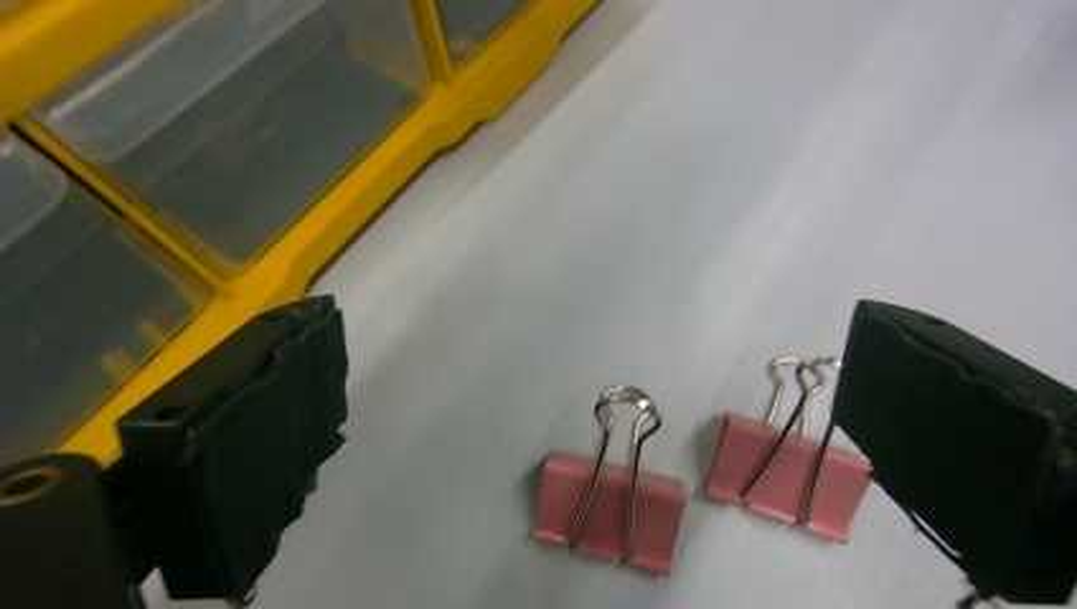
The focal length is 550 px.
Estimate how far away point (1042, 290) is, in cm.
19.8
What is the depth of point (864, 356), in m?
0.087
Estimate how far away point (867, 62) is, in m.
0.255
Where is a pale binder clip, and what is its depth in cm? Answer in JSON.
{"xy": [610, 506], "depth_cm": 16.1}
